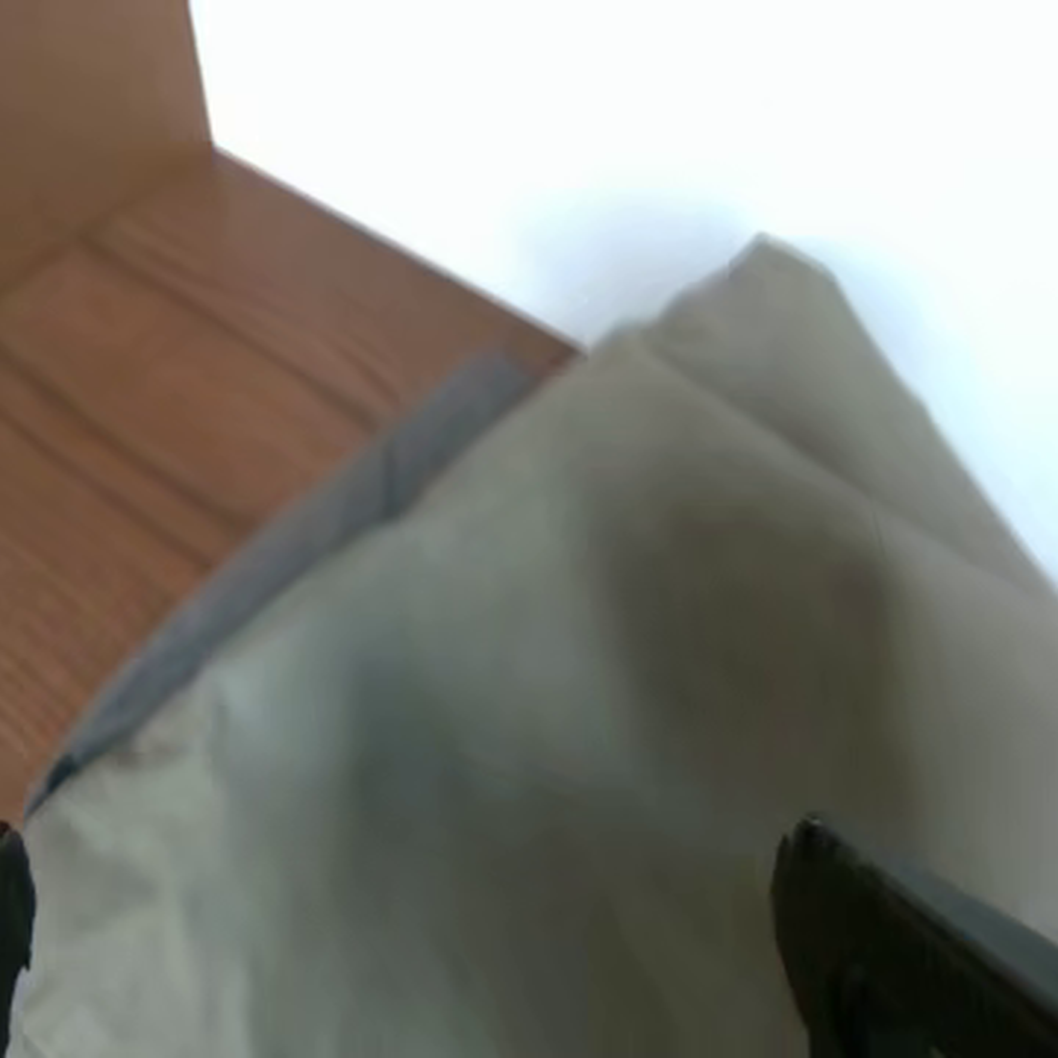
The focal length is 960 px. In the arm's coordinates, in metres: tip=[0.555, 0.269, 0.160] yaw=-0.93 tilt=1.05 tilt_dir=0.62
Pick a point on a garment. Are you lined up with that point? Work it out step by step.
Garment: pixel (697, 630)
Where the gripper would land, going straight down: (373, 1033)
Gap right in the image ≈ 0.079 m
Gap up in the image ≈ 0.089 m
Image right, in the arm's axes = (cos(yaw), sin(yaw)) = (cos(-0.93), sin(-0.93)) = (0.598, -0.802)
Image up, in the arm's axes = (-sin(yaw), cos(yaw)) = (0.802, 0.598)
Move = gap right · image right + gap up · image up = 0.079 · (0.598, -0.802) + 0.089 · (0.802, 0.598) = (0.119, -0.010) m
New position = tip + move = (0.555, 0.269) + (0.119, -0.010) = (0.674, 0.259) m
Distance to move = √(0.119² + (-0.010)²) = 0.119 m
Lined up (within 0.02 m)? 0.119 ≥ 0.02, so no
